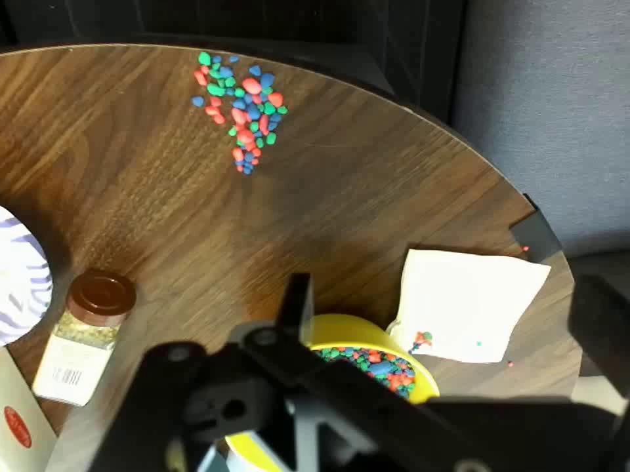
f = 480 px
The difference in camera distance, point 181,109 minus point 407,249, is -6.9cm.
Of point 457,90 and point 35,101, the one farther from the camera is point 457,90.
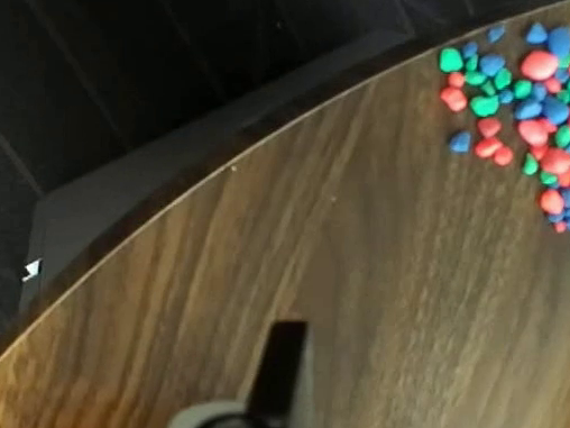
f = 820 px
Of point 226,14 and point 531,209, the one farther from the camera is point 226,14.
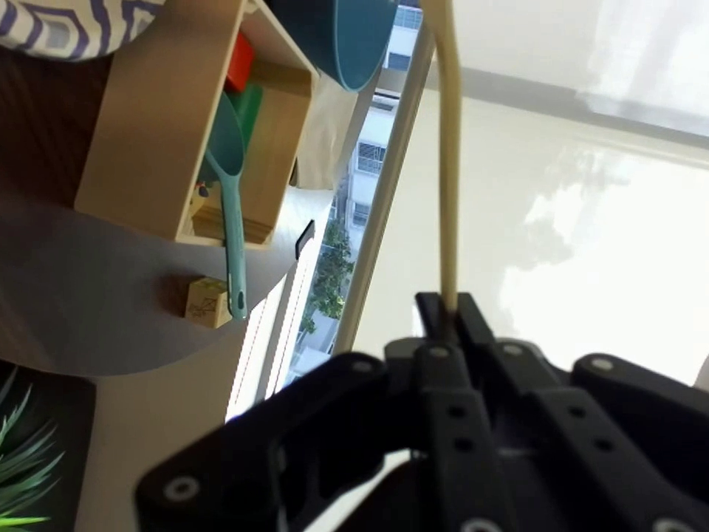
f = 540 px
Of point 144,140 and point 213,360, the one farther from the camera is point 213,360.
